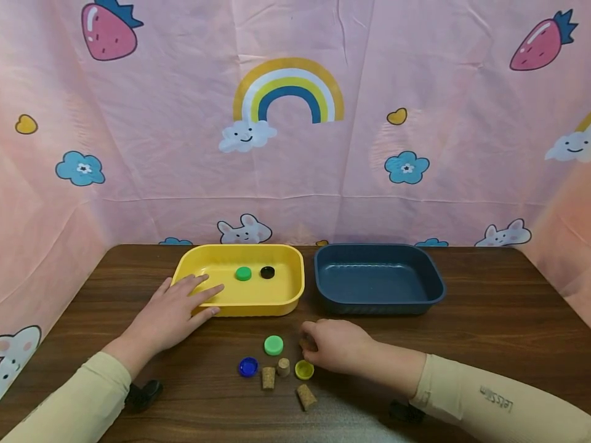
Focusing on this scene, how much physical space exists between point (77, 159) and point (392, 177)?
24.06 inches

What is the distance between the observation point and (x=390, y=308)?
53.9 centimetres

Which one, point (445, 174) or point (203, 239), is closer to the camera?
point (445, 174)

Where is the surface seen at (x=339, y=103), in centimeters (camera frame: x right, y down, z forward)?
(7.3, -21.7, 48.8)

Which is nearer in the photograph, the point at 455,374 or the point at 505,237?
the point at 455,374

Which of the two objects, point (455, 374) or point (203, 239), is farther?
point (203, 239)

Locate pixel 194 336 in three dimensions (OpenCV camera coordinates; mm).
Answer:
(-179, 227, 528)

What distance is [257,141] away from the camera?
53.5cm

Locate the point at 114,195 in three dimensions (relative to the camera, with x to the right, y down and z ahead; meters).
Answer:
(-0.374, -0.059, 0.618)

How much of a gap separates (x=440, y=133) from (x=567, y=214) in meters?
0.339

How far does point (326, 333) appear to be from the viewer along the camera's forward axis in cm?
43.5

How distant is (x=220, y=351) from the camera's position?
0.510 m

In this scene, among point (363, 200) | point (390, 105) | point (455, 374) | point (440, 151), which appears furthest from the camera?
point (363, 200)

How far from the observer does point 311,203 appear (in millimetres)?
636

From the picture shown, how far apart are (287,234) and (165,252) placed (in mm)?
292

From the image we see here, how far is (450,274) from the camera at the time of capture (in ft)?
2.122

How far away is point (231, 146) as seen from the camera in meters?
0.540

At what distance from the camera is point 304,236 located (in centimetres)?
70.9

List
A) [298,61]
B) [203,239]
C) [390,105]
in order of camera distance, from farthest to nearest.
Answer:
[203,239] > [390,105] > [298,61]

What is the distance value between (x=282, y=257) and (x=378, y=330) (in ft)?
0.836

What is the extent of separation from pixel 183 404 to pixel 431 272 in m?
0.495

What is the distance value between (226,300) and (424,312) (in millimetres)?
381

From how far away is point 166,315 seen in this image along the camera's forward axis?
456 mm
